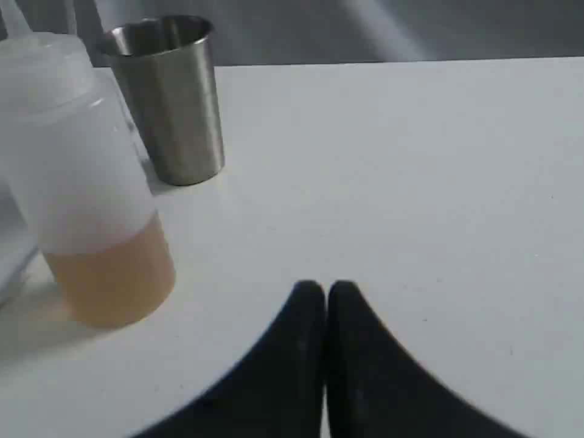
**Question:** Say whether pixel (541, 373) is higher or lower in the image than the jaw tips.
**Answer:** lower

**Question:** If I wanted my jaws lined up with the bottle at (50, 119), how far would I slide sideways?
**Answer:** 13.8 centimetres left

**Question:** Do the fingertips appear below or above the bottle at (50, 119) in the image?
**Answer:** below

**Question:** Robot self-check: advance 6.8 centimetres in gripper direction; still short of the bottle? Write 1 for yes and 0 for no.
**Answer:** 1

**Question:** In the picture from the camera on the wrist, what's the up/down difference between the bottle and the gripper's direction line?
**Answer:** 0.9 centimetres up

